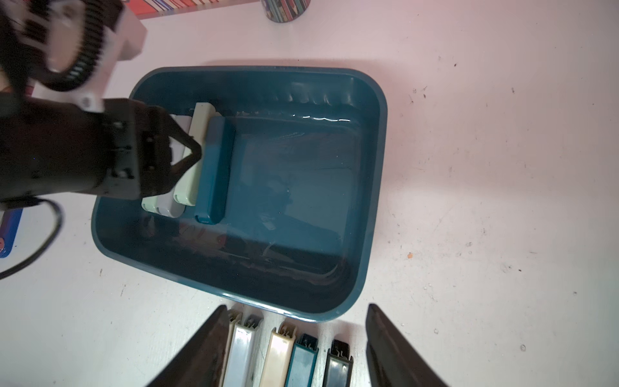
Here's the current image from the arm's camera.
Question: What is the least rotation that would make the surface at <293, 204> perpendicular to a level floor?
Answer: Roughly 89 deg.

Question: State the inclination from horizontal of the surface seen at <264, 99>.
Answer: Roughly 80 deg.

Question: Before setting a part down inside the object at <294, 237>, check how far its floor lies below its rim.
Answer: Roughly 2.7 inches.

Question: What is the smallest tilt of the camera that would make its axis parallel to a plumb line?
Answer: Roughly 16 deg.

